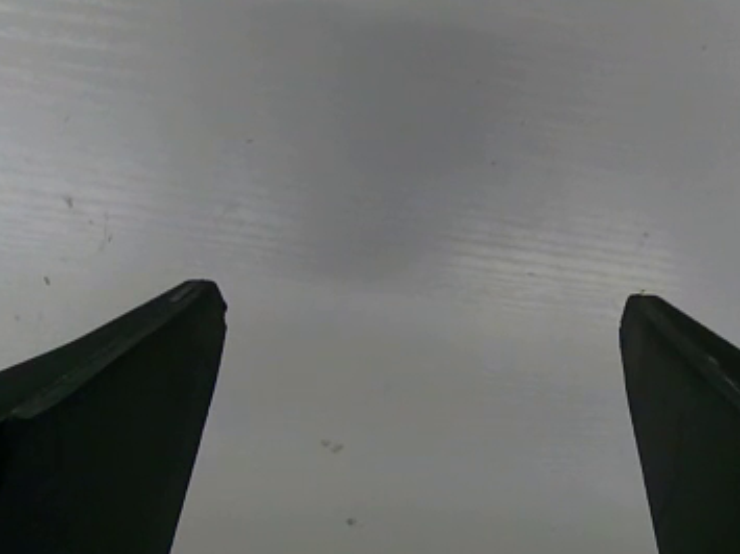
[INFO] depth at the surface at x=107, y=248 (meters): 0.27
[INFO] depth reading for the surface at x=630, y=488 (meters): 0.36
[INFO] true distance the surface at x=105, y=178 to the surface at x=230, y=65 (meters): 0.05
[INFO] dist the surface at x=276, y=515 to the surface at x=630, y=488 (meters): 0.15
[INFO] depth order the surface at x=276, y=515 vs the surface at x=230, y=65 - farther: surface at x=276, y=515
[INFO] depth reading for the surface at x=105, y=178 (meters): 0.26
